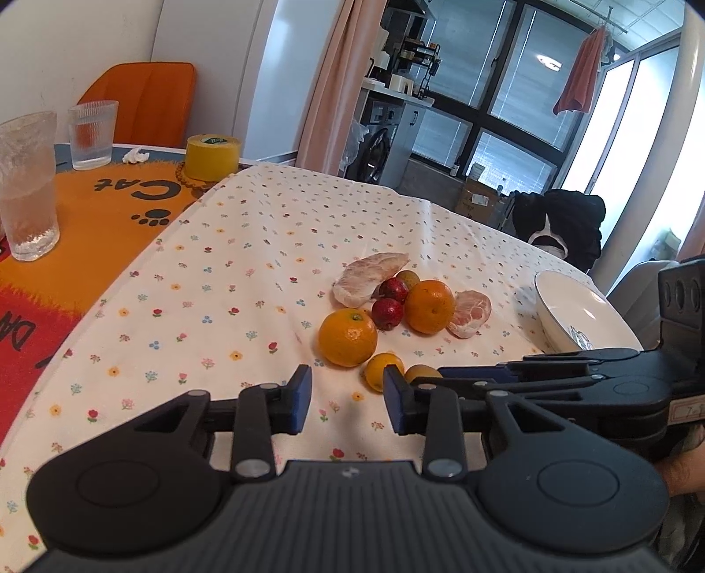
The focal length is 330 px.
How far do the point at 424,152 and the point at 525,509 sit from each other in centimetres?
303.4

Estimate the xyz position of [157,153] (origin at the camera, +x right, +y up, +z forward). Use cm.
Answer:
(-31.4, 23.2, 43.2)

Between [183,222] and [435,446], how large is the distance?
29.9cm

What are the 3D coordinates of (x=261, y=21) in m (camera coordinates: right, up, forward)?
(-0.239, 0.741, 0.634)

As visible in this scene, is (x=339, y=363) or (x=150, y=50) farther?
(x=150, y=50)

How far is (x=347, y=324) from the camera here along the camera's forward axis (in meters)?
0.21

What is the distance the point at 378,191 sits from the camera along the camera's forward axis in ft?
1.75

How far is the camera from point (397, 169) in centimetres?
251.2

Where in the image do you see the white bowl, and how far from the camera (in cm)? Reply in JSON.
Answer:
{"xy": [573, 309], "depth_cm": 37.5}

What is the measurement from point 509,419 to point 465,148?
2.94m

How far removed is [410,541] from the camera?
4.0 cm

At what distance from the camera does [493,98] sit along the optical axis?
7.202ft

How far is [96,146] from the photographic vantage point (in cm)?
34.4

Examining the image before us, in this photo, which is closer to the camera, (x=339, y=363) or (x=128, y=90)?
(x=339, y=363)

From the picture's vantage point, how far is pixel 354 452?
16.9 centimetres

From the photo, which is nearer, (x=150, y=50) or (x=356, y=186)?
(x=356, y=186)

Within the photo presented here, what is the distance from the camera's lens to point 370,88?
1361mm

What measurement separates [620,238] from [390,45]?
235.8 centimetres
